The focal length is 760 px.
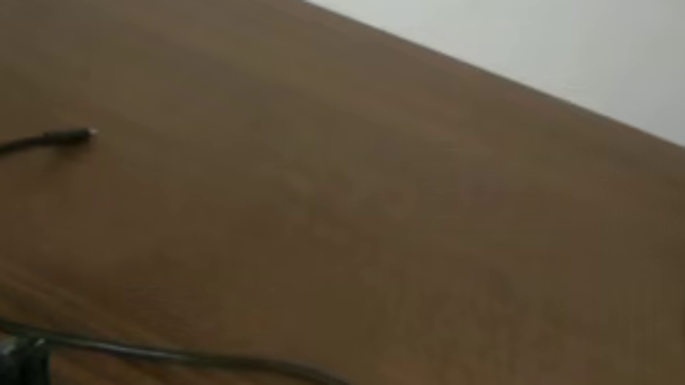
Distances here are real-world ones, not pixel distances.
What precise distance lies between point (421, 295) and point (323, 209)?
0.246ft

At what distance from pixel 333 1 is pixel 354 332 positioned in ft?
1.215

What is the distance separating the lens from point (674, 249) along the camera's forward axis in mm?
471

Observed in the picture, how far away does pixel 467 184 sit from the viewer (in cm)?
47.7

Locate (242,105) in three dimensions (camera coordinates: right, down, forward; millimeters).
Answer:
(-62, -56, 488)

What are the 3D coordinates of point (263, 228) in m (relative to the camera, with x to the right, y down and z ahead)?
(-0.039, 0.017, 0.396)

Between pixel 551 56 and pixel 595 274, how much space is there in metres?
0.234

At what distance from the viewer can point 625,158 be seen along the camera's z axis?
21.90 inches

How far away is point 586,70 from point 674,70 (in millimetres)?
69

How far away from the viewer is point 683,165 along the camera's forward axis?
569 millimetres

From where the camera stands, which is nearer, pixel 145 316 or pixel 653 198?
pixel 145 316

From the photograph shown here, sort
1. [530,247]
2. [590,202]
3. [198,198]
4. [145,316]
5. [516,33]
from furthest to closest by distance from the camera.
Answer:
[516,33] > [590,202] > [530,247] > [198,198] > [145,316]

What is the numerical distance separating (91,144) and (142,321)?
0.129m

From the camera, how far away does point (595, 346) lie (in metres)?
0.381

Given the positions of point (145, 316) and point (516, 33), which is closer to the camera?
point (145, 316)

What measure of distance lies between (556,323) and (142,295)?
7.98 inches

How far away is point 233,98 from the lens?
491 millimetres

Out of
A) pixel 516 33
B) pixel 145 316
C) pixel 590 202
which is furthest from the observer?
pixel 516 33

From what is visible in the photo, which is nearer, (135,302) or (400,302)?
(135,302)

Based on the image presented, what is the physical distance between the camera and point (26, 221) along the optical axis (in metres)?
0.362

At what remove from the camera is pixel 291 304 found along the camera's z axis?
0.358 meters

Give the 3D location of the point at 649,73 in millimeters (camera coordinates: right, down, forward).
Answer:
(247, -95, 579)

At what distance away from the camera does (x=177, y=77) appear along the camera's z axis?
496 millimetres
